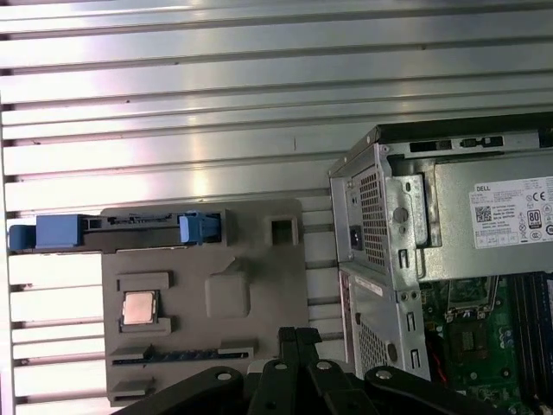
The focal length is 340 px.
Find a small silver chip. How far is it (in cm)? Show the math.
Position in the image: (139, 304)
Opposite edges: (138, 291), (139, 323)
Size in pixels = sqrt((139 - 138)^2 + (323 - 291)^2) = 32 px
Actual size ≈ 3.2 cm
Depth = focal length * actual size / size in pixels = 340 * 3.2 / 32 = 34.0 cm
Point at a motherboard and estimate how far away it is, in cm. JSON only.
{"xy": [467, 311], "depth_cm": 35.6}
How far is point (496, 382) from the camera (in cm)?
35.9
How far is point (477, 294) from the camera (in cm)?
35.8
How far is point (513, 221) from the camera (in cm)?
22.3
